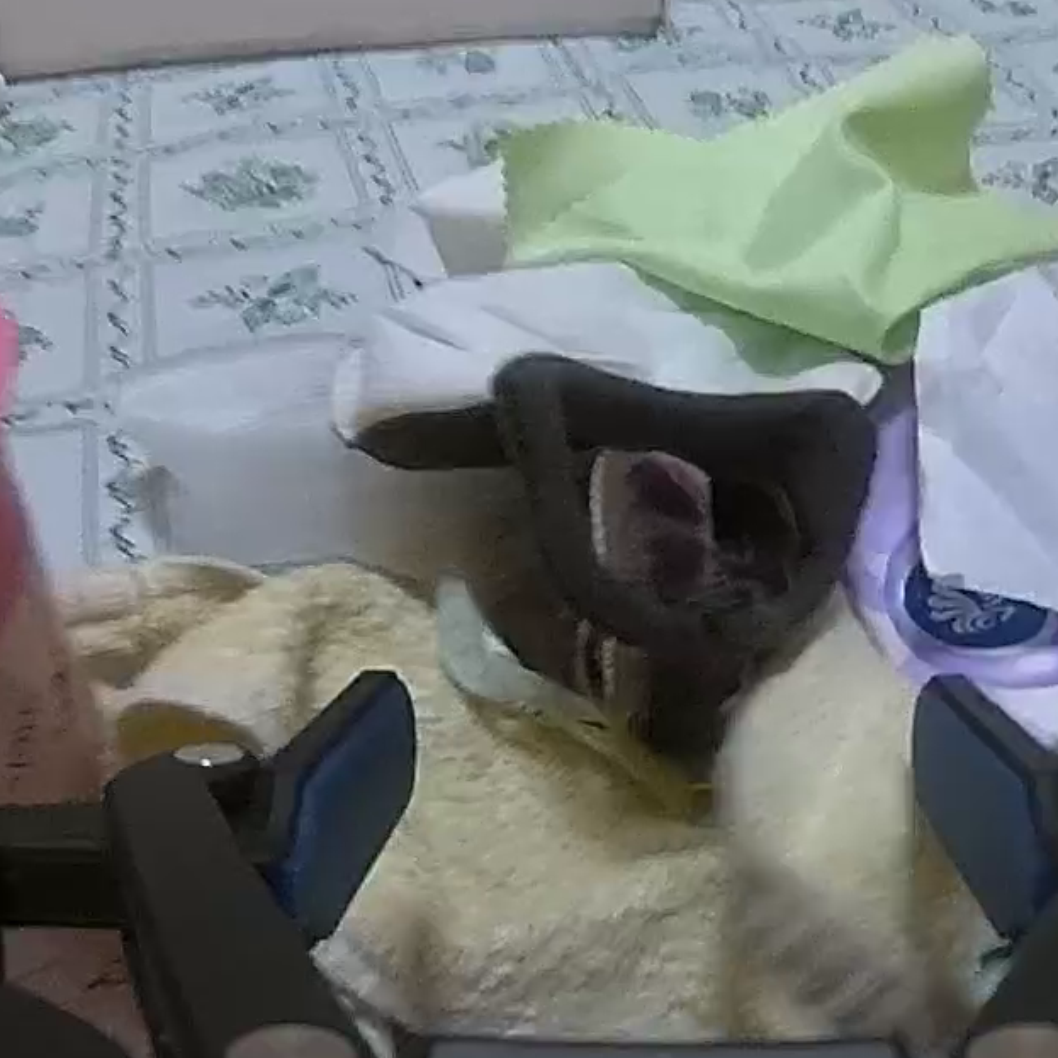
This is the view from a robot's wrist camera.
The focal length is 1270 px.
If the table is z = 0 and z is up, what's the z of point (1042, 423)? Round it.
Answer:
It's 9 cm up.
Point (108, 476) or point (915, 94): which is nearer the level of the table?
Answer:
It's point (108, 476).
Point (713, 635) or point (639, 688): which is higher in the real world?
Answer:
Point (713, 635) is higher.
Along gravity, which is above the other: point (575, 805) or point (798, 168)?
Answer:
It's point (798, 168).
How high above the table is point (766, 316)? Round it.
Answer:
Its height is 8 cm.
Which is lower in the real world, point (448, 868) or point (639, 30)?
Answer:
It's point (639, 30).
